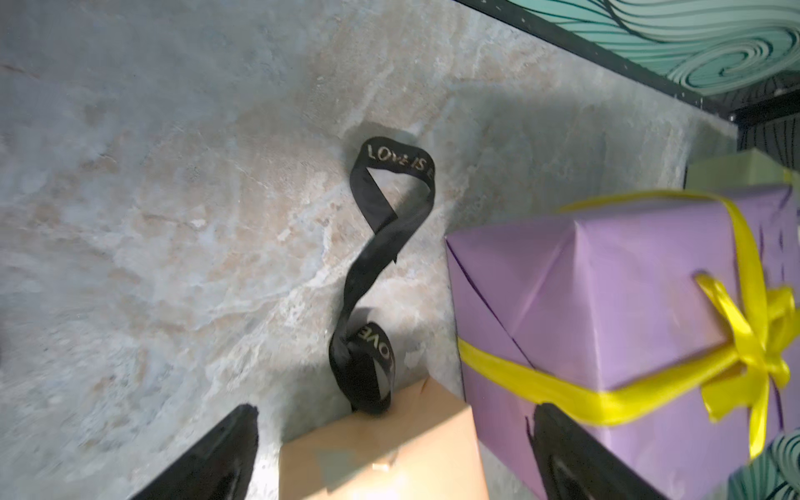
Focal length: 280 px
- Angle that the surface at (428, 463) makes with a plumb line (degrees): 89 degrees
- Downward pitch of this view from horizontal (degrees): 68 degrees
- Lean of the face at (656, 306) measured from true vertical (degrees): 87 degrees
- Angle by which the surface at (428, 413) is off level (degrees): 87 degrees
